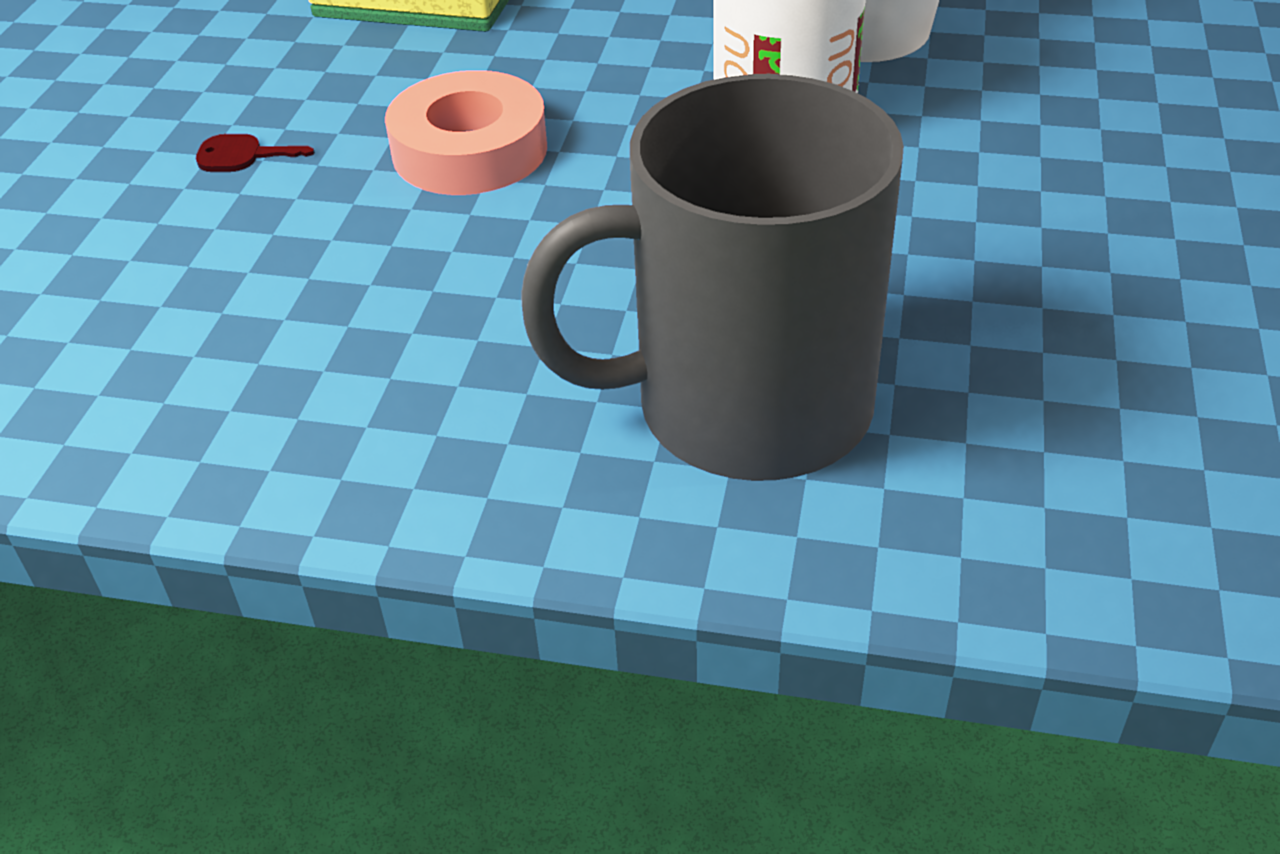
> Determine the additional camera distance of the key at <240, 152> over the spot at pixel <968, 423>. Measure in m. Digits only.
0.13
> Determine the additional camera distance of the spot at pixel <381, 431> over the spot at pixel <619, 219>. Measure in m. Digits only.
0.06
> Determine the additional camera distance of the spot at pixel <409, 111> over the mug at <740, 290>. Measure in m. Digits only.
0.18
